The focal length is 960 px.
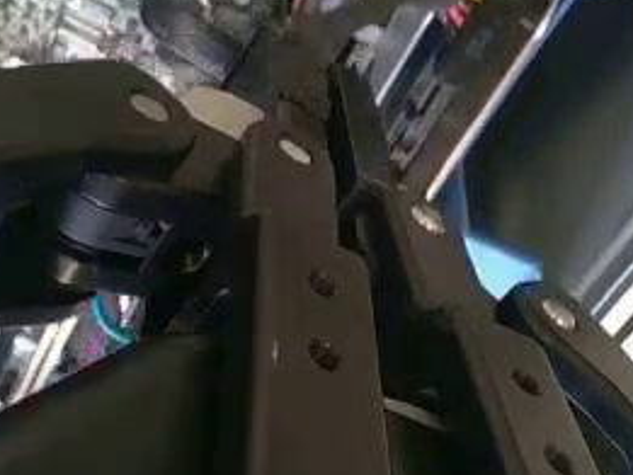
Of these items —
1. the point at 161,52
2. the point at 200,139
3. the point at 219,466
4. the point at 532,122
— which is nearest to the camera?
the point at 219,466

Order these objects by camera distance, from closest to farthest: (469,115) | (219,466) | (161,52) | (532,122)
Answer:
(219,466) < (469,115) < (532,122) < (161,52)

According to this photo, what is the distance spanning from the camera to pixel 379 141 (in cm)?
14.2

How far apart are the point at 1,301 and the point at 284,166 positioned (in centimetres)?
3.7

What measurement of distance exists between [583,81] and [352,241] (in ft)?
0.61

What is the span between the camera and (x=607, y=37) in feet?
0.94

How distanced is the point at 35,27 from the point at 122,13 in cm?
3.5

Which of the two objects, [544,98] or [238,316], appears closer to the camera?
[238,316]

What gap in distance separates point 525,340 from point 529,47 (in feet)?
0.39

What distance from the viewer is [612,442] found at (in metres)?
0.11

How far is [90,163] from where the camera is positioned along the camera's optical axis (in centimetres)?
10.3

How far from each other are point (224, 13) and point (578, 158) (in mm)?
139

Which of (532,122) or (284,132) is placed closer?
(284,132)

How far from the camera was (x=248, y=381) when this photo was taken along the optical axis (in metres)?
0.08

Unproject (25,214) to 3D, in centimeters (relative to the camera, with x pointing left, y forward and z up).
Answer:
(3.1, 10.3, 0.3)

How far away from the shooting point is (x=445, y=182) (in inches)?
9.39

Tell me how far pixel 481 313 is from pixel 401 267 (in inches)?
0.56

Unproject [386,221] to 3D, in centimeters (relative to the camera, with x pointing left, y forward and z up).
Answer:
(-0.9, 12.5, 0.2)

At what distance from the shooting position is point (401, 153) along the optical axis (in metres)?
0.22

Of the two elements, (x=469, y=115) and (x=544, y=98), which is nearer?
(x=469, y=115)

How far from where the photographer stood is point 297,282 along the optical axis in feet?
0.30

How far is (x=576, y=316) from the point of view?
12.0cm

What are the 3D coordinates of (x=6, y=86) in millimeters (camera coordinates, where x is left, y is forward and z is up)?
(33, 99, 16)
